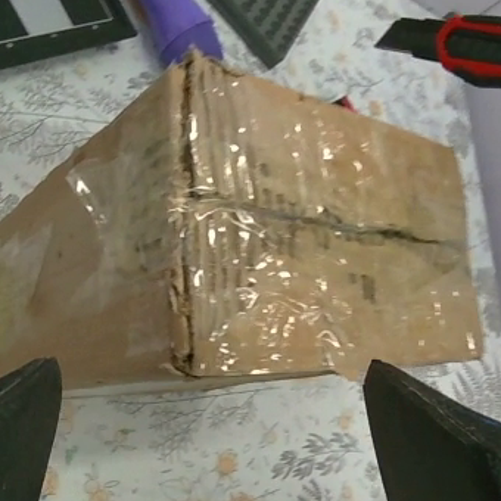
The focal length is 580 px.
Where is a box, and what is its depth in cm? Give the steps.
Position in the image: (248, 230)
Endpoints: (210, 61), (232, 382)
Span in pixels = sqrt((232 - 210)**2 + (382 - 61)**2) = 322 px
Physical span ~ 10.5 cm
Depth = focal length * physical span / span in pixels = 580 * 10.5 / 322 = 18.9 cm
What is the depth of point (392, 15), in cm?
71.0
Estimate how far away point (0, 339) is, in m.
0.298
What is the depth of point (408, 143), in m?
0.254
